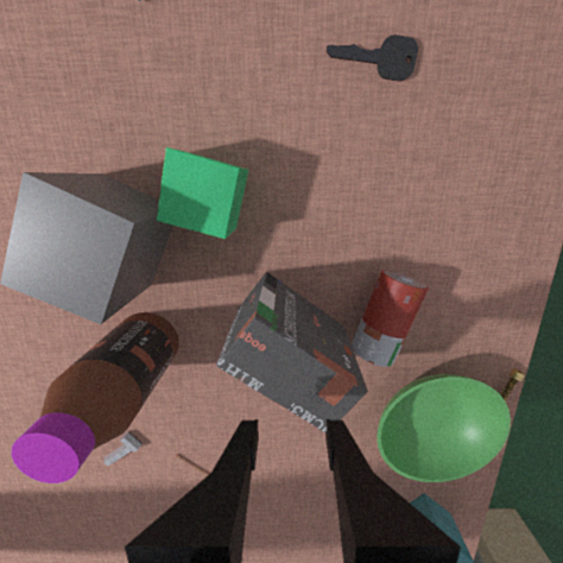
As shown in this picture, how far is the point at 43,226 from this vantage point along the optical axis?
6.36 inches

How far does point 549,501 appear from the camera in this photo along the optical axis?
4.235 ft

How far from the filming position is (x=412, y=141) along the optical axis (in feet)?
0.677

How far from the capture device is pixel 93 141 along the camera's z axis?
0.696 ft

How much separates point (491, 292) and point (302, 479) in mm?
234

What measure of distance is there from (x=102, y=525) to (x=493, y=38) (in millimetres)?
512

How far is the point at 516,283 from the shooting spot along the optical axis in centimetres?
23.3

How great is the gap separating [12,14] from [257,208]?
175 millimetres

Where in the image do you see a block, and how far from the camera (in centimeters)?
[201,193], 18.1 centimeters

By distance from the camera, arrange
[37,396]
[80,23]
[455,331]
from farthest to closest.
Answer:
[37,396], [455,331], [80,23]

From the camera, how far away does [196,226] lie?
0.187 meters

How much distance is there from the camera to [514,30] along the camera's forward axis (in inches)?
7.33

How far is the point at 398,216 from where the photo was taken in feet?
0.725

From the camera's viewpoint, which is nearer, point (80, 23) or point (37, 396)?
point (80, 23)

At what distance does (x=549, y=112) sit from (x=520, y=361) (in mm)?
182

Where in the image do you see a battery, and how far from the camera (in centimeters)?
(388, 317), 21.0 centimeters

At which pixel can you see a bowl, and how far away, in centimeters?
(442, 428), 27.1 centimeters

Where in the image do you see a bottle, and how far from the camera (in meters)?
(96,398), 0.167 meters

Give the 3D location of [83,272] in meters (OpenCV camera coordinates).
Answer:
(-0.102, -0.005, 0.168)

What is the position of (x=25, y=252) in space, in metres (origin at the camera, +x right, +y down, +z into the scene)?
(-0.129, -0.015, 0.166)

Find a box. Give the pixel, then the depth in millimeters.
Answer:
(292, 354), 164 millimeters

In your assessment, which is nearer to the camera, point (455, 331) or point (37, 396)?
point (455, 331)

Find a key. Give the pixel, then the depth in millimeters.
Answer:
[383,56], 189 millimeters
